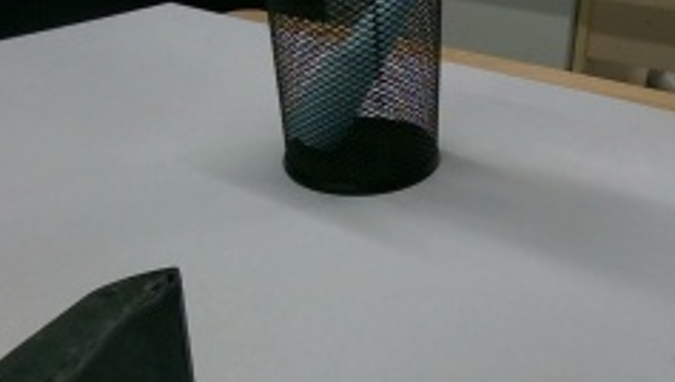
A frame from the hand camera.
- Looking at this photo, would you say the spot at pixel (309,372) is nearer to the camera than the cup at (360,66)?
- Yes.
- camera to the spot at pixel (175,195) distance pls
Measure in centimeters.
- Approximately 31.9 centimeters.
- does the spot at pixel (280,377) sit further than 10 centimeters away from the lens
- Yes.
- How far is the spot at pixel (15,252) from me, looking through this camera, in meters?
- Approximately 0.283 meters.
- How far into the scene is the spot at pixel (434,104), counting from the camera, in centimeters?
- Approximately 30.8 centimeters.
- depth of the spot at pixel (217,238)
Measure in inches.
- Approximately 11.1 inches.
